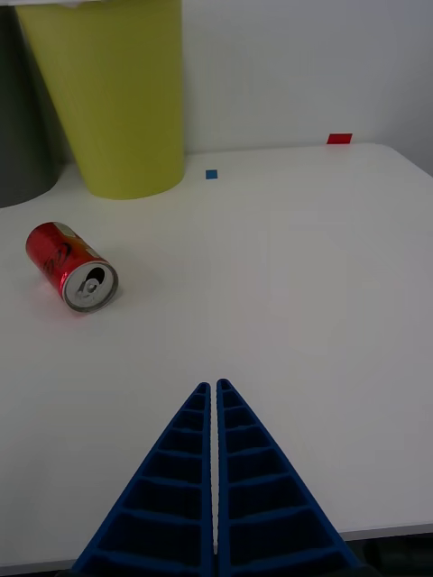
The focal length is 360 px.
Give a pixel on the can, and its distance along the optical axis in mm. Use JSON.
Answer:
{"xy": [71, 266], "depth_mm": 304}

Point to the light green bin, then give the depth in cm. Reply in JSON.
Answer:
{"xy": [114, 95], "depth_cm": 42.0}

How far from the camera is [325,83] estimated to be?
1.965ft

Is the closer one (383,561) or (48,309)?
(383,561)

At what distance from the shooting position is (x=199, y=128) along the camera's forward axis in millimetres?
632

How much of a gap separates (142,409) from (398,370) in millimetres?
192

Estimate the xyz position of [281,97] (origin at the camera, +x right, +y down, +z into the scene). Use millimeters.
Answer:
(120, -335, 609)

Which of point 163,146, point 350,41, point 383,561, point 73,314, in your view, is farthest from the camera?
point 350,41

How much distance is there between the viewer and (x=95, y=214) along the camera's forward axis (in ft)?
1.599

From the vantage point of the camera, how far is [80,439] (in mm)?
234

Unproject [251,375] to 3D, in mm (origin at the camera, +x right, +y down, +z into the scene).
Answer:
(29, 64, 269)

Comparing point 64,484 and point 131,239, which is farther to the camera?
point 131,239

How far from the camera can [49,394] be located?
0.263m

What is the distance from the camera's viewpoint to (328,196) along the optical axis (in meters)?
0.501

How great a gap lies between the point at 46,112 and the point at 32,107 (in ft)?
0.275

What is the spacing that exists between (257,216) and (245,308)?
17.8cm

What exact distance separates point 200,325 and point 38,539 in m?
0.181

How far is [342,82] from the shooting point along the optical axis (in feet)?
1.966

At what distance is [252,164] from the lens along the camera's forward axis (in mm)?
607
